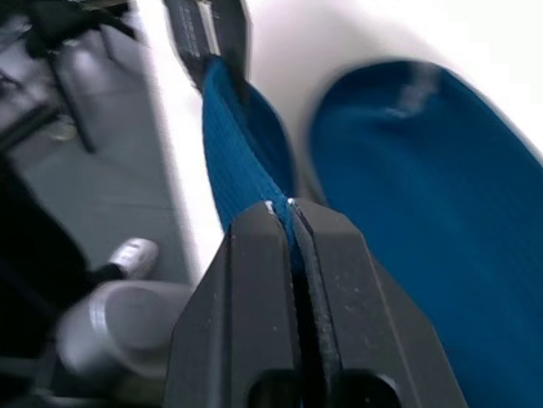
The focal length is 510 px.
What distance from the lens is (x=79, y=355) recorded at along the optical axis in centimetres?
34.5

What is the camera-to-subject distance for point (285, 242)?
0.249 ft

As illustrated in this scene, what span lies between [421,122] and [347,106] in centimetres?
3.4

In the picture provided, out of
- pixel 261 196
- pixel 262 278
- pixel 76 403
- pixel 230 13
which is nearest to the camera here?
pixel 262 278

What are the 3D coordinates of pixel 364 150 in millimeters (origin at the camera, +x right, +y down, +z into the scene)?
(41, -24, 228)

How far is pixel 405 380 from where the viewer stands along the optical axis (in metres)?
0.059

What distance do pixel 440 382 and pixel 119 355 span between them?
1.052ft

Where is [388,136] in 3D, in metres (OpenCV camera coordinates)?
(0.052, -0.030, 0.228)

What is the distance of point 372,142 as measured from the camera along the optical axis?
0.229 m

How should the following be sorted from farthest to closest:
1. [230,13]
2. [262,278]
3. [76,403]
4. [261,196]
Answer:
[76,403]
[230,13]
[261,196]
[262,278]

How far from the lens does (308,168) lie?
0.752 feet

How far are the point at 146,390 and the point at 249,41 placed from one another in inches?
10.17

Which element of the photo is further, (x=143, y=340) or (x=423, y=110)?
(x=143, y=340)

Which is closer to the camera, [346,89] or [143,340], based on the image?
[346,89]

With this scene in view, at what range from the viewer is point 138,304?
37.0 cm

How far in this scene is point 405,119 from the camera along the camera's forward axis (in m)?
0.228

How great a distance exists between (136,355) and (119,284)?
0.188 feet

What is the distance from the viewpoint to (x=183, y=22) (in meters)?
0.195

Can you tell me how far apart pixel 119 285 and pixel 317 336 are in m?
0.340

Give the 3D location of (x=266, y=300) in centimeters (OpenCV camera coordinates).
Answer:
(-0.1, 1.2, 6.5)

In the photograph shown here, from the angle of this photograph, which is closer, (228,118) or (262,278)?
(262,278)

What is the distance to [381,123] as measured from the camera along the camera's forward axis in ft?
0.758

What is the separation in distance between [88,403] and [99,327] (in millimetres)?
48
